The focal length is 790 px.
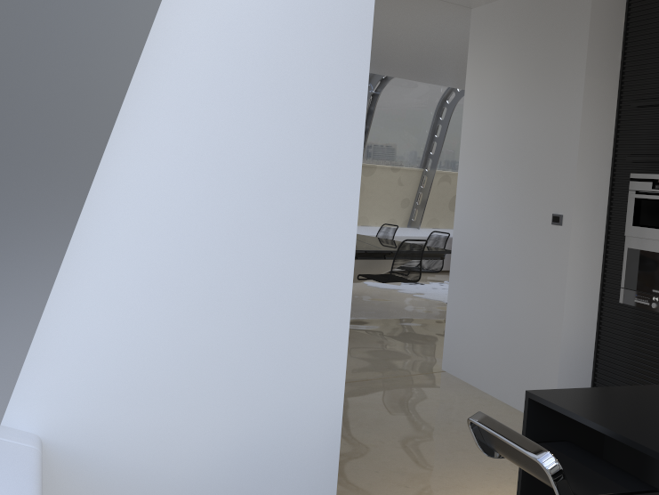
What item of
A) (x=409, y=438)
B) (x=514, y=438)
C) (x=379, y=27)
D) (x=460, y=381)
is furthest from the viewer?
(x=379, y=27)

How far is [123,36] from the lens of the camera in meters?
0.83

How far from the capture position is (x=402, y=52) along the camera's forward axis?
8.56 m

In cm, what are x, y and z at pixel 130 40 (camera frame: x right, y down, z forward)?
(-21, -22, 83)

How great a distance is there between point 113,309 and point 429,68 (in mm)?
7721

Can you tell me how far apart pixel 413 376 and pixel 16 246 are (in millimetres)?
5492

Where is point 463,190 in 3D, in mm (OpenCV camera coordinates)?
(1062, -454, 6182)

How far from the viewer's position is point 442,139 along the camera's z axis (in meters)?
12.8

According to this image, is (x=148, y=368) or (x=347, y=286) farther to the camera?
(x=347, y=286)

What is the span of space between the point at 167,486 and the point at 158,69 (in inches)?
52.6

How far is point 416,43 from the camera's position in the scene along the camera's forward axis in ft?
25.9

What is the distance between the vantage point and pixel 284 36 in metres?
2.58

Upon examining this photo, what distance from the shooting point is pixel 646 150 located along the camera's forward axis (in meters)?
4.70

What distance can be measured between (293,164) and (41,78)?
1.84m

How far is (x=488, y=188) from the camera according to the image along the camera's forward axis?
5837 mm

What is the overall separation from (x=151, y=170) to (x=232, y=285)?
17.9 inches

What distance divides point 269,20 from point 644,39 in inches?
122

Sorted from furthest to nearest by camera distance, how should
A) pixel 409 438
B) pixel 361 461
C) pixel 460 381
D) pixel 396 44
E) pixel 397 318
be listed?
pixel 397 318 > pixel 396 44 > pixel 460 381 > pixel 409 438 > pixel 361 461

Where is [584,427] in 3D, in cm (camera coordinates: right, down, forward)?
(84, 59, 260)

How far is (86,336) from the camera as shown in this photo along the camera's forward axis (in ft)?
8.13

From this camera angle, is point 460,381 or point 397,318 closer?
point 460,381

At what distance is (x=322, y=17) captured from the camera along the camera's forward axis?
2618mm

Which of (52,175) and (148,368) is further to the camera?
(148,368)
